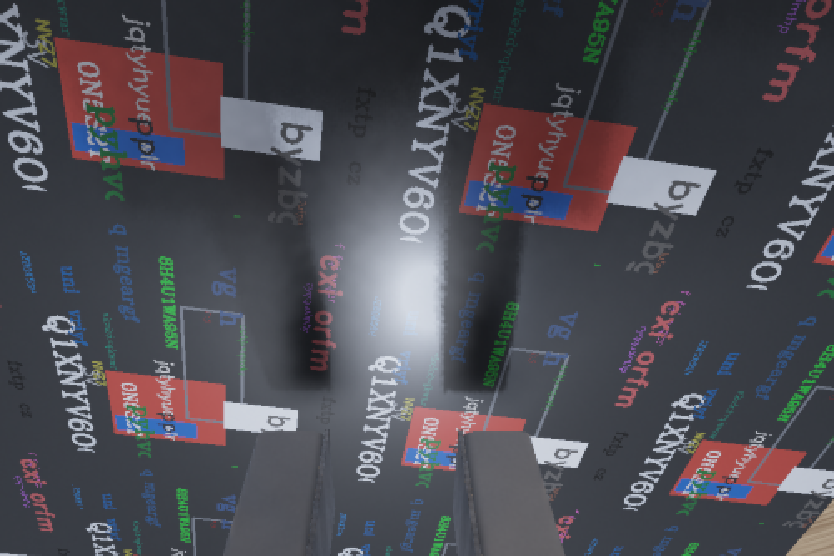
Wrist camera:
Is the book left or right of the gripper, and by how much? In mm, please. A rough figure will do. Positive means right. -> -2
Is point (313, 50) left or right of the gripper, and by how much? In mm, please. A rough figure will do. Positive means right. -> -11
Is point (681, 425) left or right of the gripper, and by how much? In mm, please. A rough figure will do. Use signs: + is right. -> 59
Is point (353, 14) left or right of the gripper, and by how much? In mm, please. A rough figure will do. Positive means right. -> -6
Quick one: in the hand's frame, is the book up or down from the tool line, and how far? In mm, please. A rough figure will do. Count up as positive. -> 33
